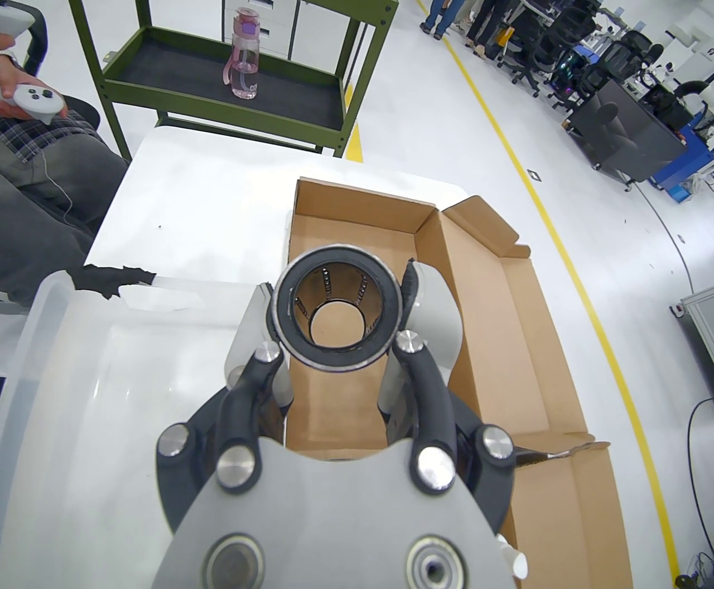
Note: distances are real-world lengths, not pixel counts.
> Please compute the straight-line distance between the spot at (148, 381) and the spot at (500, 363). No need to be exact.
approx. 0.41 metres
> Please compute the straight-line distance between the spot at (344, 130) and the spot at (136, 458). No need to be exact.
approx. 0.80 metres
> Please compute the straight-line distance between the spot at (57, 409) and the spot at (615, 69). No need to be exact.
approx. 4.51 metres
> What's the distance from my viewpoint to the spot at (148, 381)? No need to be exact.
approx. 0.27 metres
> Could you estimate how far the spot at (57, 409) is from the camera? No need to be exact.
approx. 0.24 metres
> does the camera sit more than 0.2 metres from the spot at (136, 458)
yes
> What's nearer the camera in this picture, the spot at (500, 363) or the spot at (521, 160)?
the spot at (500, 363)
